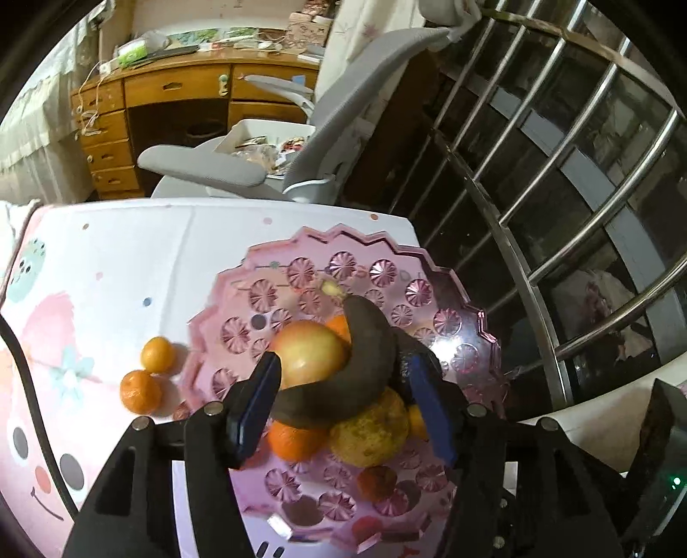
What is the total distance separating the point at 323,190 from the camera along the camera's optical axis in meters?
0.49

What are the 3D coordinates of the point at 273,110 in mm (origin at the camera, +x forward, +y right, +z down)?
(812, -262, -687)

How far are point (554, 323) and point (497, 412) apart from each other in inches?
8.19

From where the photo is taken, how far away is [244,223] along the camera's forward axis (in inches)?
12.29

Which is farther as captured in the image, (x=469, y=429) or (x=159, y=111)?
(x=159, y=111)

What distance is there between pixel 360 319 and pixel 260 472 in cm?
14.0

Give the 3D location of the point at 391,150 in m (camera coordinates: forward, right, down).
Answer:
(0.726, 0.152, -0.436)

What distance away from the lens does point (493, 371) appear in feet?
0.72

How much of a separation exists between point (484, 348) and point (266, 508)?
235mm

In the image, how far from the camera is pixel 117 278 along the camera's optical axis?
22.6 cm

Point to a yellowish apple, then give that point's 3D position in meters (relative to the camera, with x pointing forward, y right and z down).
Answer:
(309, 352), at (0.178, -0.022, 0.042)

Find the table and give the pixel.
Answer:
[129, 258]

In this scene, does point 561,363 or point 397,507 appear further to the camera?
point 561,363

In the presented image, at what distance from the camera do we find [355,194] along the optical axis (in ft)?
2.89

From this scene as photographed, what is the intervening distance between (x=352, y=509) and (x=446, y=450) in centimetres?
13.7

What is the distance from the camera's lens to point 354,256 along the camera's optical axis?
26.1cm

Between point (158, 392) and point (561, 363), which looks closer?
point (158, 392)

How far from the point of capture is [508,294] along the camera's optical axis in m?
0.36

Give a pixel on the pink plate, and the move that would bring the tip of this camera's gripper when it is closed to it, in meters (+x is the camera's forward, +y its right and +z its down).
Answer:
(451, 296), offset (0.128, 0.114, -0.029)

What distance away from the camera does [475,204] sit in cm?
42.9
